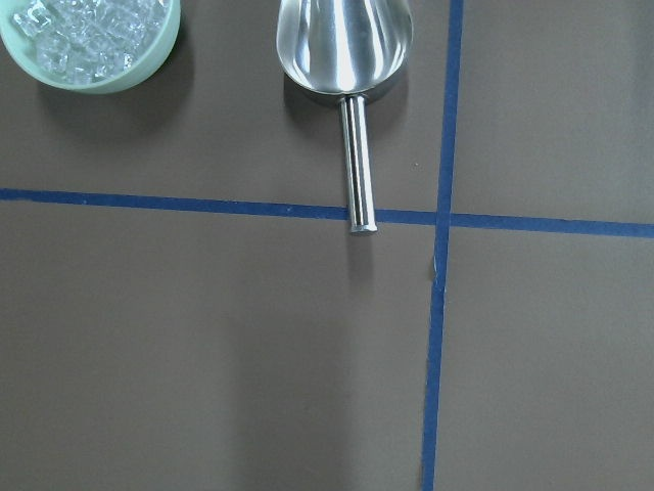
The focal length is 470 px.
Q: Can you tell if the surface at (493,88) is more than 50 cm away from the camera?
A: no
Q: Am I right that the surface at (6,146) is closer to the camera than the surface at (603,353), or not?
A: no
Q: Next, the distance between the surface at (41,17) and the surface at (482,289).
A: roughly 38.9 cm
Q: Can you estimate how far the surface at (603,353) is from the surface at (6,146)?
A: roughly 49.7 cm
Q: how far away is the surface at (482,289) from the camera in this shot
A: roughly 35.0 cm
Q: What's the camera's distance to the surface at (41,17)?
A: roughly 35.4 cm
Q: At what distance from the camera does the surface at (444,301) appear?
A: roughly 35.3 cm
